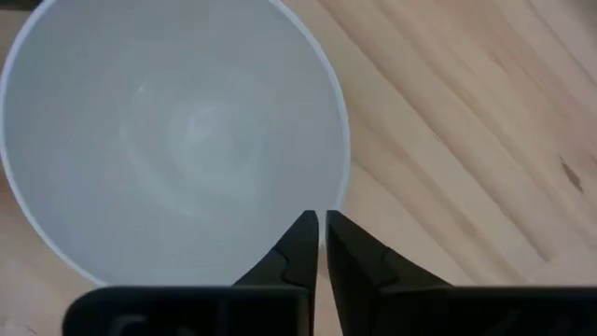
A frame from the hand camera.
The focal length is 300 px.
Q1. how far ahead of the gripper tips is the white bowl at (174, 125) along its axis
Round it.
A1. Close to 10 cm.

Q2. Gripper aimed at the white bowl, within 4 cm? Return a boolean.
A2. False

